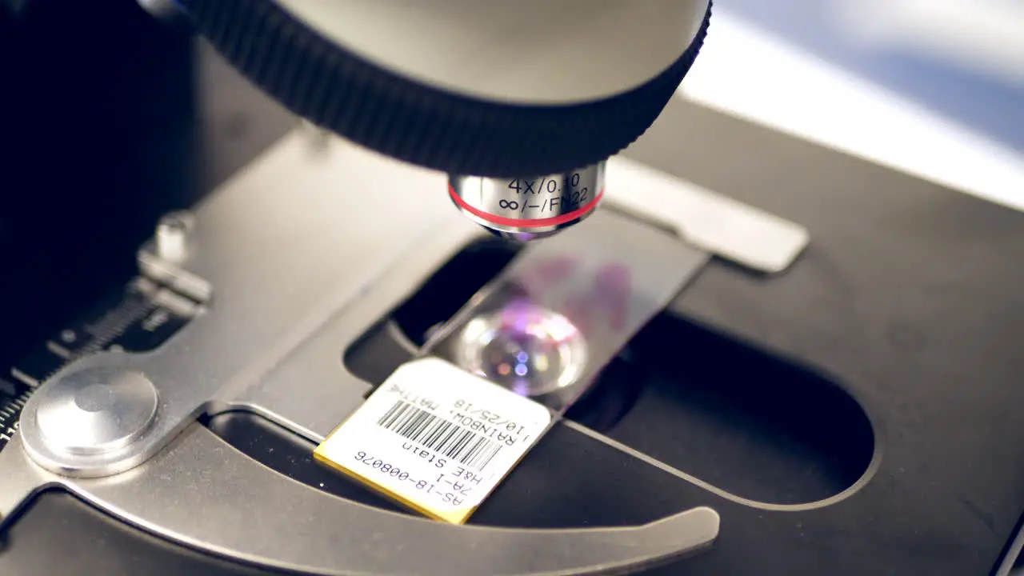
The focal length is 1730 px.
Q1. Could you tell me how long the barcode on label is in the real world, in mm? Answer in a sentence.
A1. The estimate for the length of the barcode on label is 19 mm.

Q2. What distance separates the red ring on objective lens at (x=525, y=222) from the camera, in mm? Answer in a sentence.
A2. The camera is separated from the red ring on objective lens at (x=525, y=222) by 259 mm.

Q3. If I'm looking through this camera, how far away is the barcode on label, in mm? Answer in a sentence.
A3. From the viewpoint of this photo, the barcode on label is 286 mm away.

